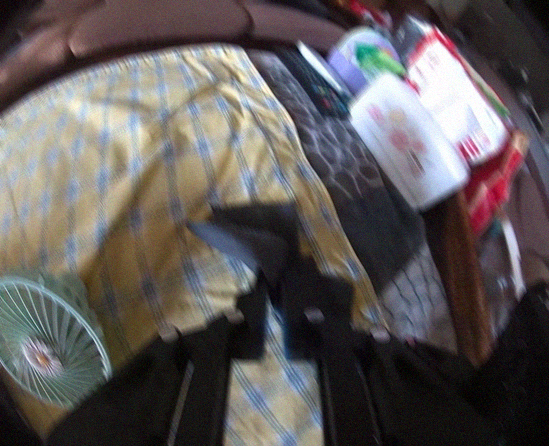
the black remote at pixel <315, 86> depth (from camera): 23.9 centimeters
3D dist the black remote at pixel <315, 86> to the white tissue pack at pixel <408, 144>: 14.2 centimeters
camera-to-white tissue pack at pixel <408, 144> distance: 19.5 centimeters
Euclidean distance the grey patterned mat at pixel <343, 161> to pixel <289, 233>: 12.5 centimeters
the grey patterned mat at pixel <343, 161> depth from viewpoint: 21.5 centimeters
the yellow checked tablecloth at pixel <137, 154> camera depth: 13.1 centimeters
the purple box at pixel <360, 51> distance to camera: 23.1 centimeters
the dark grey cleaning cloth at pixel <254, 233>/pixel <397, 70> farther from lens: Pixel <397, 70>
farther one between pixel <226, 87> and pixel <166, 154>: Pixel <226, 87>
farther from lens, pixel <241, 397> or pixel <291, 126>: Pixel <291, 126>
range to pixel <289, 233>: 13.7 centimeters
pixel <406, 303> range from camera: 17.3 centimeters
